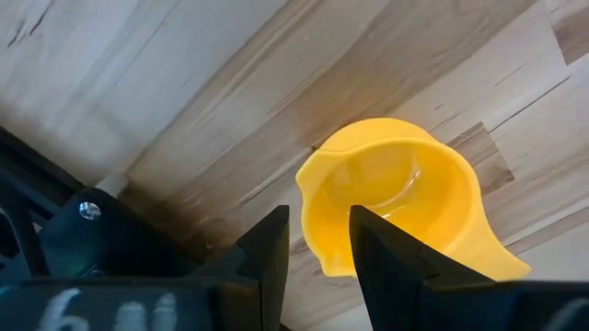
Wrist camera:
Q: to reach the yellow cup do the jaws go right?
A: yes
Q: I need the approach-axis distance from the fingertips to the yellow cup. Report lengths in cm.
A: approximately 4.2 centimeters
